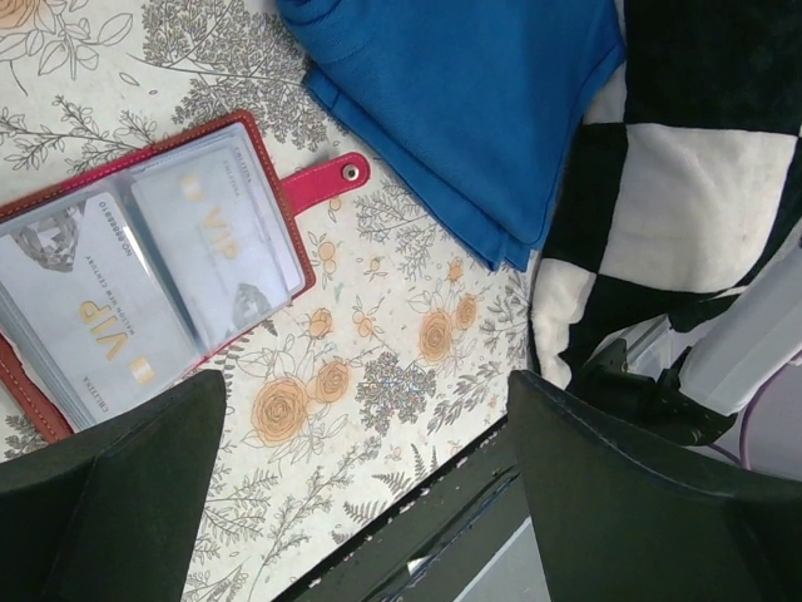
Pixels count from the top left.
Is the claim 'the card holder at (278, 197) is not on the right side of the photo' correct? Yes
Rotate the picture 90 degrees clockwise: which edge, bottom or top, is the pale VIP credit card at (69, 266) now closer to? Top
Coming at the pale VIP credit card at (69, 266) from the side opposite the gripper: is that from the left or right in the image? Left
